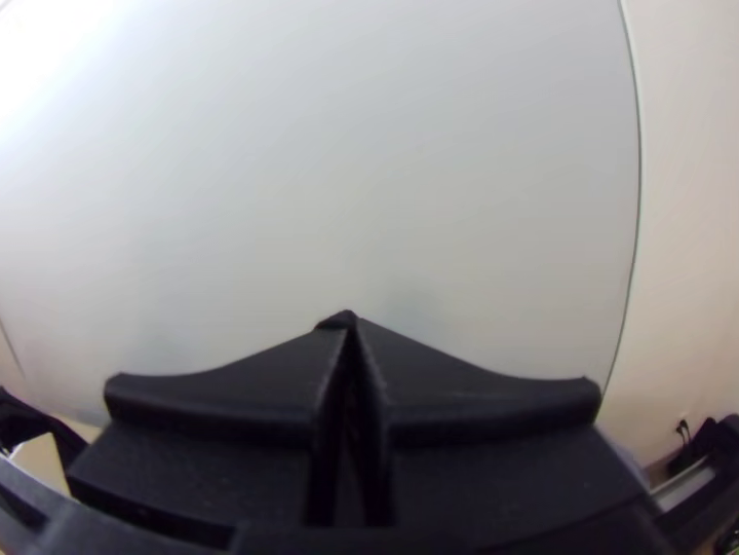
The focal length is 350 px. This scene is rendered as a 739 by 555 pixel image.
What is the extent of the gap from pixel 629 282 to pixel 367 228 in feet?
1.979

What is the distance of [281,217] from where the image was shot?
1.901ft

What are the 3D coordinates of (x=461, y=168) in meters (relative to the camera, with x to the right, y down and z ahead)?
(0.154, -0.178, 0.552)

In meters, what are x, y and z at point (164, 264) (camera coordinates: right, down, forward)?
(-0.402, -0.016, 0.612)

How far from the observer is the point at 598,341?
0.692 meters

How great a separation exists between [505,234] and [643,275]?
37.1 centimetres

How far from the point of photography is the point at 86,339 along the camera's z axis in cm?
68.9

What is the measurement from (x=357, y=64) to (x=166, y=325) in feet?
2.088

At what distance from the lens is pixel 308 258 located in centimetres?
60.8

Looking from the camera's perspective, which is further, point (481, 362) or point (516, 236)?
point (481, 362)

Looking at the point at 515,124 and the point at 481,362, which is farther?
the point at 481,362

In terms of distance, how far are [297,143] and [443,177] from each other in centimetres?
24.8

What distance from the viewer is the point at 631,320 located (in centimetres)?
65.8

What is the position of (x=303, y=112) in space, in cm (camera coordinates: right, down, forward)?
(-10.6, -26.2, 51.4)

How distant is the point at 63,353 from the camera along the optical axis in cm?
71.4

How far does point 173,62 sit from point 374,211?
45.6cm

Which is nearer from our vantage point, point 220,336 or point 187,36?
point 187,36

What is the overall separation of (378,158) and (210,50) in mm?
352

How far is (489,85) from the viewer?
0.498 m

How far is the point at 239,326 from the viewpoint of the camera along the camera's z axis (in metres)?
0.661

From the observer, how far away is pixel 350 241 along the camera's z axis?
59.6cm
